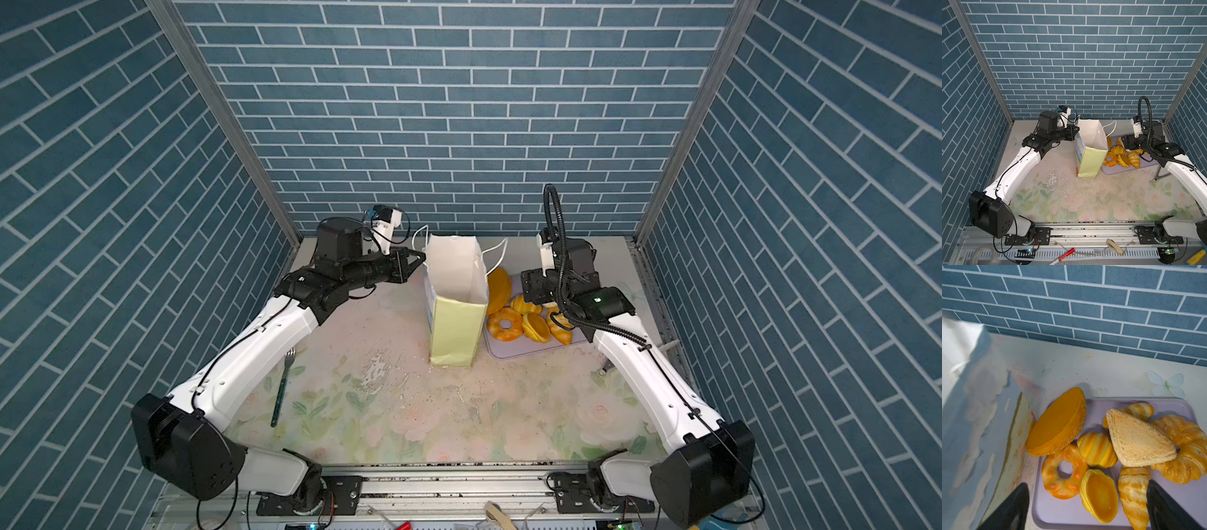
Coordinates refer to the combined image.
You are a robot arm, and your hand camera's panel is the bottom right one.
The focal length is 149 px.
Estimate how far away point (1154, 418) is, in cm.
39.0
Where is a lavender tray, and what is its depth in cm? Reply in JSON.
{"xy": [1195, 501], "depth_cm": 30.7}
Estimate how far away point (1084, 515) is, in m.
0.302
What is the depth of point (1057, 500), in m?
0.315
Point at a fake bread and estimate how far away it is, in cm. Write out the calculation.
Position in the image: (1138, 442)
Edge pixels: (1112, 442), (1159, 429)
Apparent size = √((1159 − 1112)² + (442 − 429)²) = 49 px
Physical size ≈ 9.5 cm
Depth = focal length × physical size ÷ apparent size = 149 × 9.5 ÷ 49 = 28.9 cm
